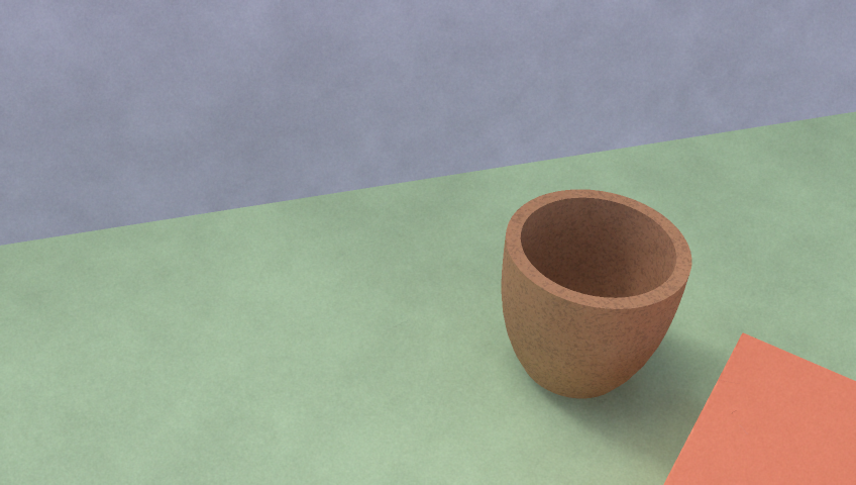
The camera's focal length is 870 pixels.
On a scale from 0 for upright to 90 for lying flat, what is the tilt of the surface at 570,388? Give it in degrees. ~23 degrees.
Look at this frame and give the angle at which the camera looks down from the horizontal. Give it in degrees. ~40 degrees.
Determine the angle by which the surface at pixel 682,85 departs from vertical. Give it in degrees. ~0 degrees.
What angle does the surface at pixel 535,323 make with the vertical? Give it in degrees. ~4 degrees.
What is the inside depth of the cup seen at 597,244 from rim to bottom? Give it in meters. ~0.048 meters.
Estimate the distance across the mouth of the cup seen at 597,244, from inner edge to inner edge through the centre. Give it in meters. ~0.047 meters.
